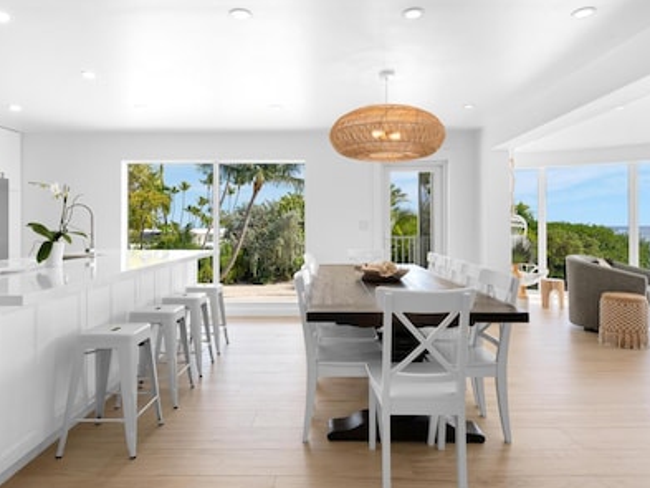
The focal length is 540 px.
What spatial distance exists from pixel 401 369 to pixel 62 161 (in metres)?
6.26

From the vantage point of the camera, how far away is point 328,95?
5230mm

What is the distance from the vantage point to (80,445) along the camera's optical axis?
2832mm

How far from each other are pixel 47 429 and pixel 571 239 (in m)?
9.38

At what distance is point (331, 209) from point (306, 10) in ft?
13.0

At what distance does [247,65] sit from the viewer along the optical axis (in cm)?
429

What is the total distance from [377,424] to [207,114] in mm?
4275

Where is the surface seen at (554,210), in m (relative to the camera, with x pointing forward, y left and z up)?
(10.04, -4.22, 0.61)

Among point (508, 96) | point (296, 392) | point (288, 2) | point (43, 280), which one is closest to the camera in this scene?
point (43, 280)

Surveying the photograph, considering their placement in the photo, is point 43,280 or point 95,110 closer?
point 43,280

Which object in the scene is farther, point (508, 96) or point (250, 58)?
point (508, 96)

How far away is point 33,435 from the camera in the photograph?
261 cm

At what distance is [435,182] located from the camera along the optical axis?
290 inches

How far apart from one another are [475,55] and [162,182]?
16.0ft

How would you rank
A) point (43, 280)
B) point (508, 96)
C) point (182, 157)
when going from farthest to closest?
point (182, 157)
point (508, 96)
point (43, 280)

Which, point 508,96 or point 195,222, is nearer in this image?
point 508,96

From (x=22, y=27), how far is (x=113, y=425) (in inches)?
103

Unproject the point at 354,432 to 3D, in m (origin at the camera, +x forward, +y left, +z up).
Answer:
(2.95, -0.16, -1.03)

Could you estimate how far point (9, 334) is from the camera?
239cm

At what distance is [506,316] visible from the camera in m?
2.48

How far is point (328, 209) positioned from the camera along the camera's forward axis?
279 inches

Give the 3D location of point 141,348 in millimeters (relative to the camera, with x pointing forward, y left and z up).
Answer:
(3788, 1312, -743)

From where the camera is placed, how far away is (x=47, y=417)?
2.74m
